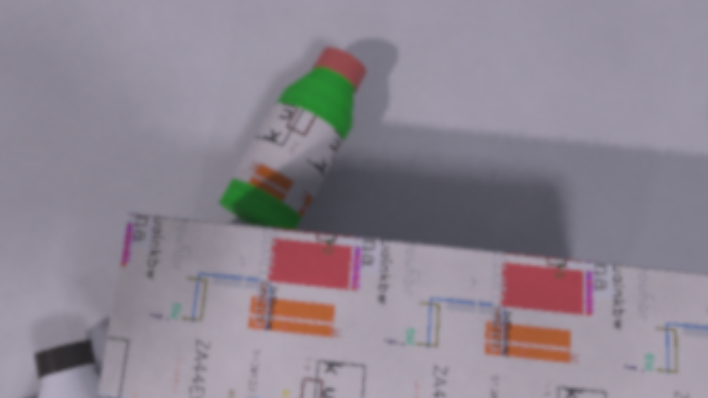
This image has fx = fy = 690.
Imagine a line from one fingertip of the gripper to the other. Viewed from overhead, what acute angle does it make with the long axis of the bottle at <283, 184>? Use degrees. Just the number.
62
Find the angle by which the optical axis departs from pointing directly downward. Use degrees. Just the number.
12
